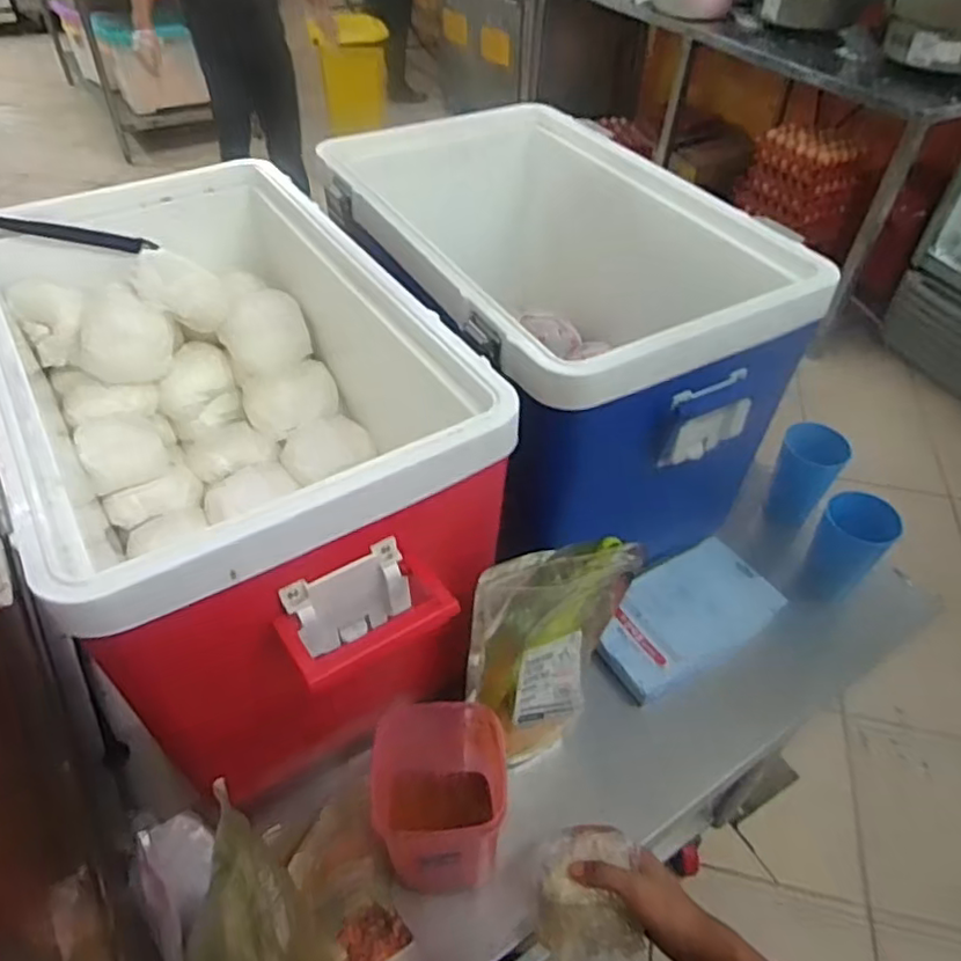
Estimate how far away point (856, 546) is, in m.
0.754
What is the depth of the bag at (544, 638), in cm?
62.7
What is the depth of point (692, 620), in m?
0.749
